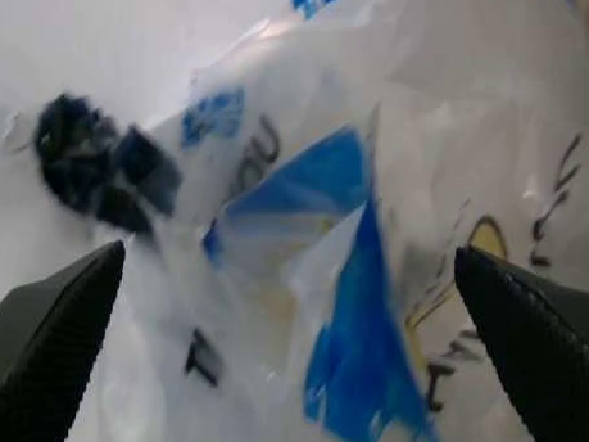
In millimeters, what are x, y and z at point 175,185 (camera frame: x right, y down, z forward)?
(-83, -18, 285)

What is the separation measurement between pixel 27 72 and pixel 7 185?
0.204 feet

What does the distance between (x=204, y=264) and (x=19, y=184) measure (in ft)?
0.423

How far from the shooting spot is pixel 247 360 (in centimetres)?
27.7

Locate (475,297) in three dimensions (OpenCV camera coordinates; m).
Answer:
(0.050, 0.016, 0.120)

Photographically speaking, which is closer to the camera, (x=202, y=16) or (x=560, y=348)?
(x=560, y=348)

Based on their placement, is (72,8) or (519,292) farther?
(72,8)

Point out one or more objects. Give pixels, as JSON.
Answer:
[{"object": "bag", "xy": [362, 292]}]

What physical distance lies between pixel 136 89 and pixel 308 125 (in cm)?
13.4

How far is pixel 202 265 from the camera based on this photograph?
0.943 ft

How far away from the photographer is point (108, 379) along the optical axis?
0.267 metres

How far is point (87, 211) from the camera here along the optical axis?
0.267 metres

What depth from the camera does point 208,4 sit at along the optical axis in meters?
0.368

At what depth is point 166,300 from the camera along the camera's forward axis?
0.867ft

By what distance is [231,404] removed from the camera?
10.17 inches

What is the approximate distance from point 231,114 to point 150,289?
0.113 metres

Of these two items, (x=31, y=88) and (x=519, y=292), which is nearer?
(x=519, y=292)

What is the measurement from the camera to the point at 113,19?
31.8 centimetres
